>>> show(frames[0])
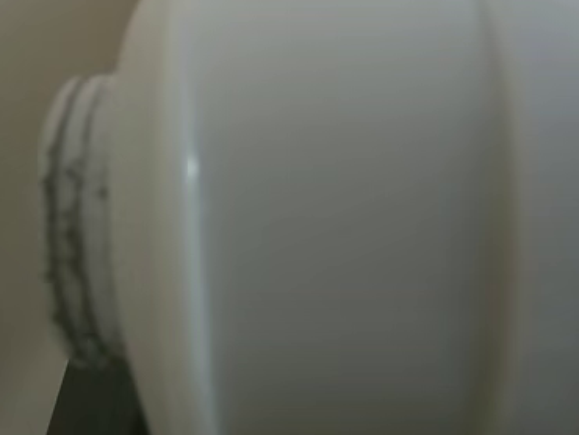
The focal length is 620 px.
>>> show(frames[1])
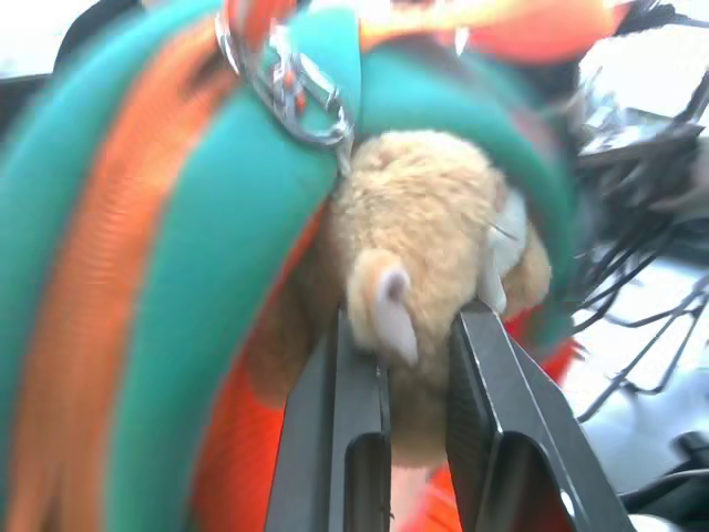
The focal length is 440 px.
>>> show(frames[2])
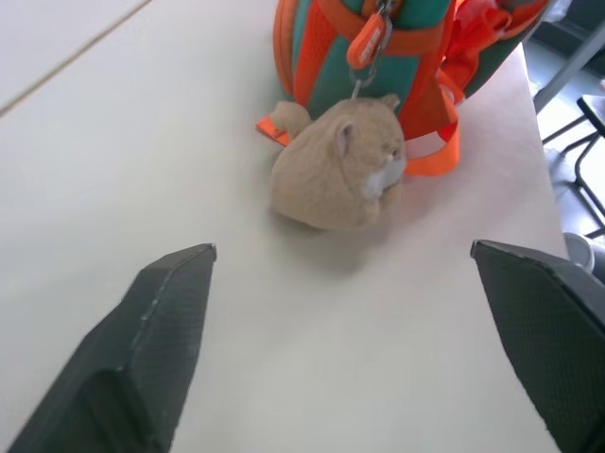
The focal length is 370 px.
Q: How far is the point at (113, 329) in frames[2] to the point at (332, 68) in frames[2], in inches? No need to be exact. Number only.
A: 7
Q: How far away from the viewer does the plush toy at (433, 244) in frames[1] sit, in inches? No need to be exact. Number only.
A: 3
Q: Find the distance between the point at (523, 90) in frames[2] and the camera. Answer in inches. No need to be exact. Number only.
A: 15
